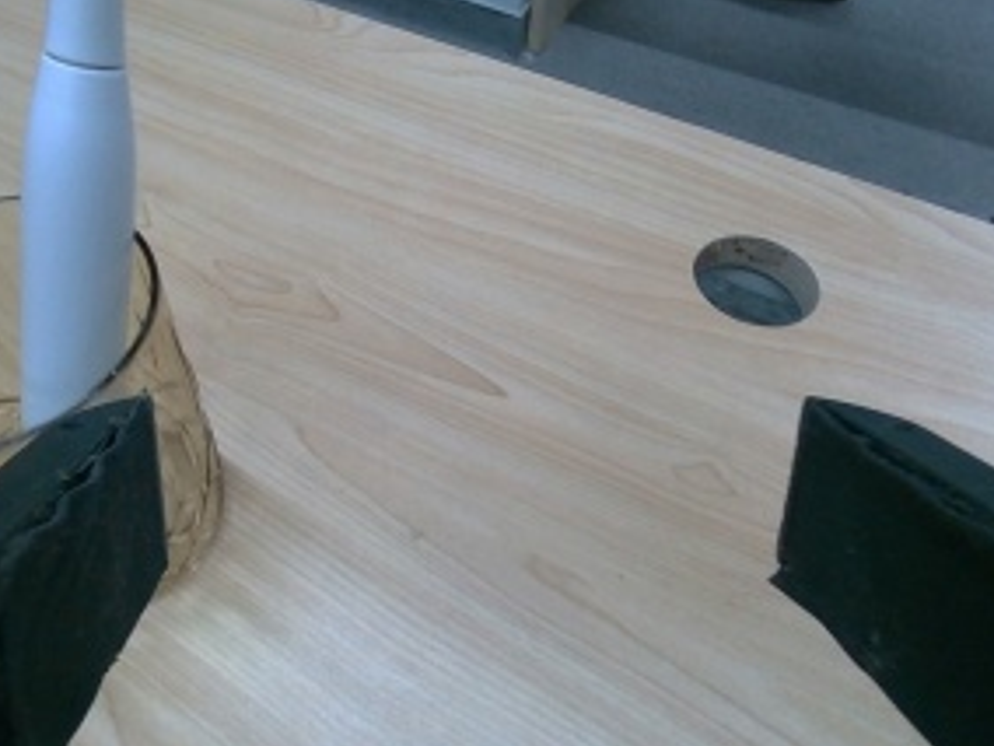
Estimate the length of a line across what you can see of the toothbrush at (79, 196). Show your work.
True span ≈ 2.3 cm
Edges: (22, 196), (134, 196)
Apparent span = 134 − 22 = 112 px
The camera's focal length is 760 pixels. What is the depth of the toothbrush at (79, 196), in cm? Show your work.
Depth = focal length × true span ÷ apparent span = 760 × 2.3 ÷ 112 = 15.6 cm
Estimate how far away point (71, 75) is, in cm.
15.0
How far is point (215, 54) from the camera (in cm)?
40.3
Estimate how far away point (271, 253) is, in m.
0.318
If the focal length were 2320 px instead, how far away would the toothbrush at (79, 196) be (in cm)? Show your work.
Depth = focal length × true span ÷ apparent span = 2320 × 2.3 ÷ 112 = 47.6 cm
